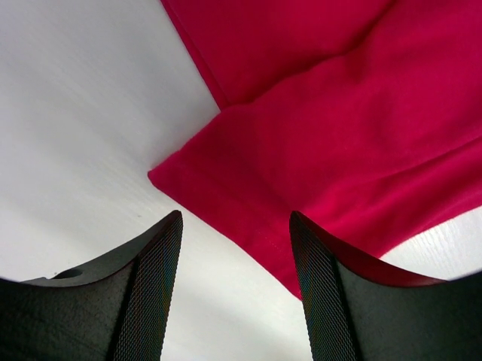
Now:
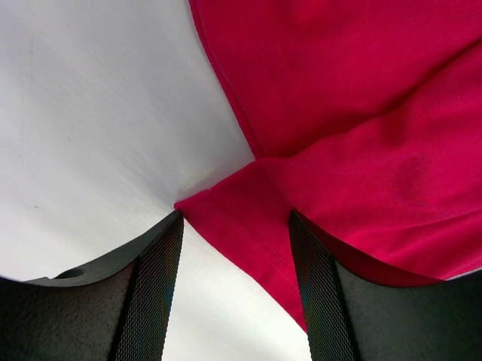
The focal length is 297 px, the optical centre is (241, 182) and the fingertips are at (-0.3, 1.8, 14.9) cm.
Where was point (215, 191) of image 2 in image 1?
[186, 152]
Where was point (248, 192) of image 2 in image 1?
[217, 148]
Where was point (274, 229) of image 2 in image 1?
[251, 189]
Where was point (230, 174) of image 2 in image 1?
[197, 130]
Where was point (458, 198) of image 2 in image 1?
[430, 138]
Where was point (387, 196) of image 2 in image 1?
[359, 142]
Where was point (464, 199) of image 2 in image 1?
[436, 139]
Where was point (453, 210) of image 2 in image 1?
[427, 152]
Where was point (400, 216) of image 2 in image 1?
[375, 164]
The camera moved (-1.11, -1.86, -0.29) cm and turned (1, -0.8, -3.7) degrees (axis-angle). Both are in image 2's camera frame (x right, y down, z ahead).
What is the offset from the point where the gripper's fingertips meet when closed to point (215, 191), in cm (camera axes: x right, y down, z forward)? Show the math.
Match in image 1: (186, 152)
Lens distortion: small
With the camera's turn undone = (186, 152) rotated by (-1, 0.8, 3.7) degrees = (192, 154)
Parallax in y = 154 - 191 = -37 px
Pixels from centre = 154 - 182 = -28 px
Depth = (focal length * move down - pixels from centre * move ahead) / parallax = (297 * (-1.86) - (-28) * (-0.29)) / (-37) = (-552.42 - 8.12) / (-37) = -560.54 / (-37) = 15.1 cm
Right of the camera = (x - centre x) * depth / focal length = (215 - 241) * 15.1 / 297 = -1.3 cm
Down from the camera = (y - centre y) * depth / focal length = (191 - 182) * 15.1 / 297 = 0.5 cm
From the fingertips = (right, down, depth) - fingertips = (-1.3, 0.5, 15.1) - (-0.3, 1.8, 14.9) = (-1.0, -1.3, 0.2) cm
Would the fingertips close on that exact spot? maybe
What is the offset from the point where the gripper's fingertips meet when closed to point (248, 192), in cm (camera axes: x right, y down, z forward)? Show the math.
Match in image 1: (217, 148)
Lens distortion: small
With the camera's turn undone = (217, 148) rotated by (-1, 0.8, 3.7) degrees = (223, 152)
Parallax in y = 152 - 192 = -40 px
Pixels from centre = 152 - 182 = -30 px
Depth = (focal length * move down - pixels from centre * move ahead) / parallax = (297 * (-1.86) - (-30) * (-0.29)) / (-40) = (-552.42 - 8.7) / (-40) = -561.12 / (-40) = 14.0 cm
Right of the camera = (x - centre x) * depth / focal length = (248 - 241) * 14.0 / 297 = 0.3 cm
Down from the camera = (y - centre y) * depth / focal length = (192 - 182) * 14.0 / 297 = 0.5 cm
From the fingertips = (right, down, depth) - fingertips = (0.3, 0.5, 14.0) - (-0.3, 1.8, 14.9) = (0.6, -1.3, -0.9) cm
Would the fingertips close on that exact spot? maybe
